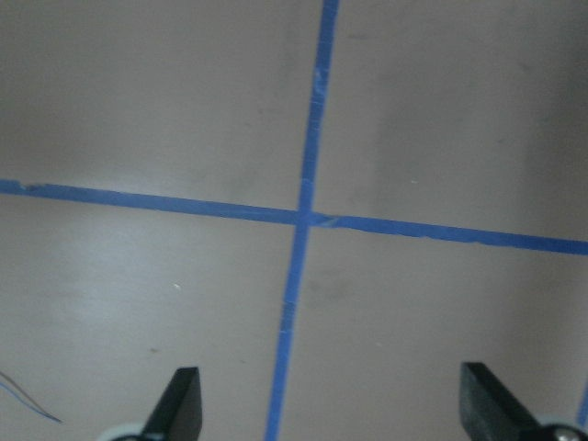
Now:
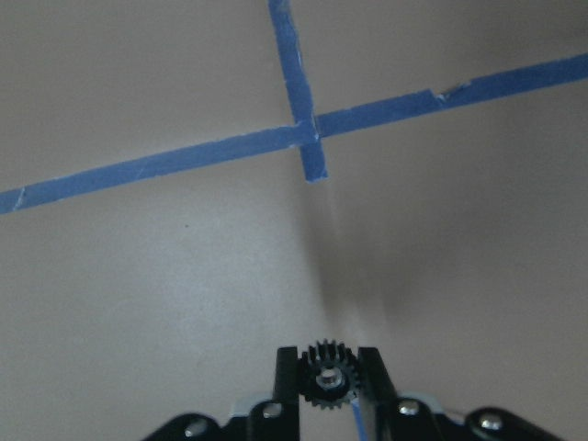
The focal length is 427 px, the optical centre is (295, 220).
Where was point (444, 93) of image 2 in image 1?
[27, 186]
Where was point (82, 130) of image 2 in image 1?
out of view
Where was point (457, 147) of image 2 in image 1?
[29, 219]
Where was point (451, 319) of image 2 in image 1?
[9, 318]
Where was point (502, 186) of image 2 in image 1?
[52, 250]
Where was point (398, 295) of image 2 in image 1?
out of view
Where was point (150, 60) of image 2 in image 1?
out of view
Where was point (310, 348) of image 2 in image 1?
out of view
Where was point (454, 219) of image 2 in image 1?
[20, 260]
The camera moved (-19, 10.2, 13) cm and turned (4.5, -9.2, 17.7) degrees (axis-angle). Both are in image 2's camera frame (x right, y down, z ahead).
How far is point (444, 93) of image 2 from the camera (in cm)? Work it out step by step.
Match in image 1: (27, 186)
Lens distortion: small
Corrected for the turn = (27, 186) rotated by (-4.5, 9.2, -17.7) degrees = (120, 287)
Parallax in x = 120 - 444 = -324 px
Pixels from centre = 120 - 295 = -175 px
Depth = (focal length × move right - pixels from centre × move ahead) / parallax = (427 × (-19) - (-175) × 13) / (-324) = (-8113 - (-2275)) / (-324) = -5838 / (-324) = 18.0 cm
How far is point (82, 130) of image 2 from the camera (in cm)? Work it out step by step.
Match in image 1: out of view, so can't triangulate
Depth by eye ≈ 19.5 cm
